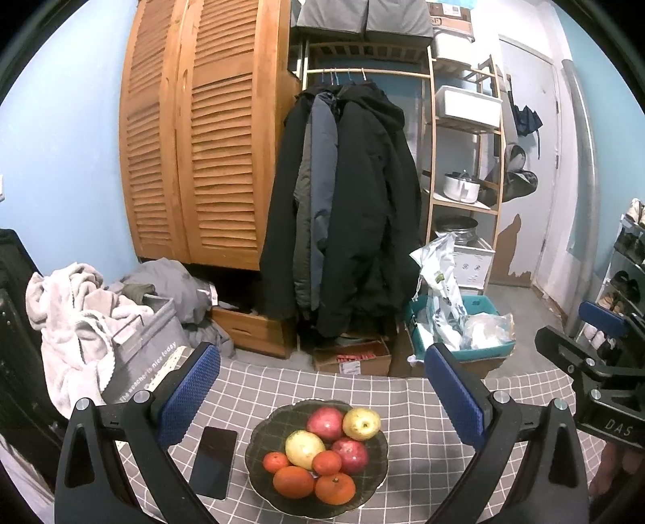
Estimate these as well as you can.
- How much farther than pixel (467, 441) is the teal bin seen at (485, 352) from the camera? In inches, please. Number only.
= 20.9
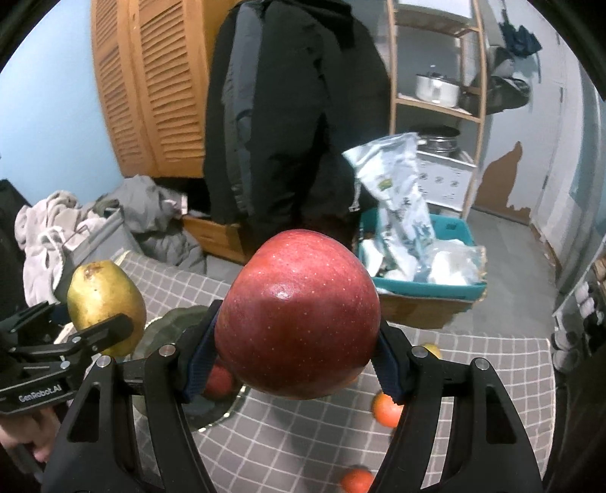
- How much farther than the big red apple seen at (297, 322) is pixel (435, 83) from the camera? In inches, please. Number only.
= 15.6
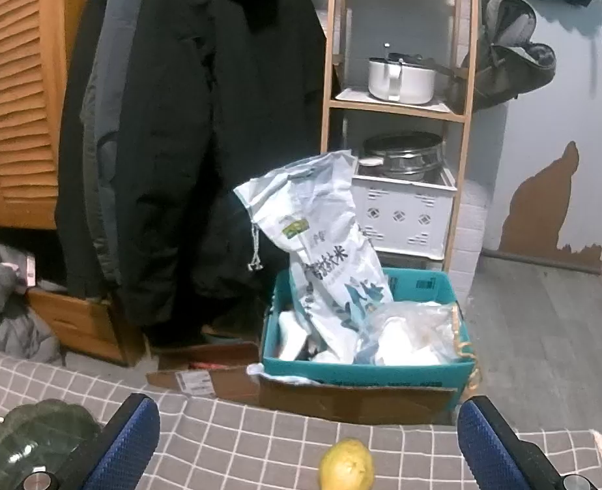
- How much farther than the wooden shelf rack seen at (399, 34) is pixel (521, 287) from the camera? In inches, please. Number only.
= 20.0
